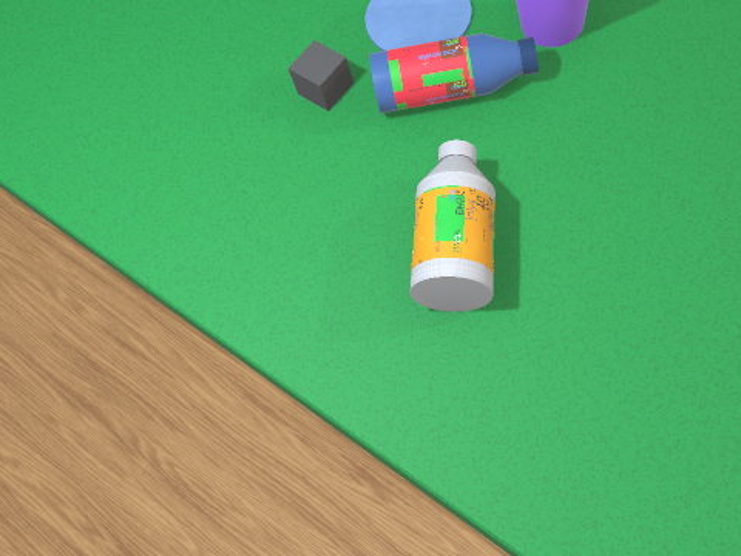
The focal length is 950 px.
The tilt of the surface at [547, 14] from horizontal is 84°.
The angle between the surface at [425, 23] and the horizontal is 0°.
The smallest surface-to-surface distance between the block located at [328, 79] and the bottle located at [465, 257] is 121 mm.
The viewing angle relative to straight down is 28°.
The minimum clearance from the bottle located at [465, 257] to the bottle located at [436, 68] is 57 mm.
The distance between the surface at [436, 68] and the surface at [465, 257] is 182 mm.
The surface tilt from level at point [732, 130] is 0°.
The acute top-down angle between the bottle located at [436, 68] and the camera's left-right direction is 6°.
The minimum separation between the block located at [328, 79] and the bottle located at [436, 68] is 21 mm.
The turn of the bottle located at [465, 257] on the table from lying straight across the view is 86°.
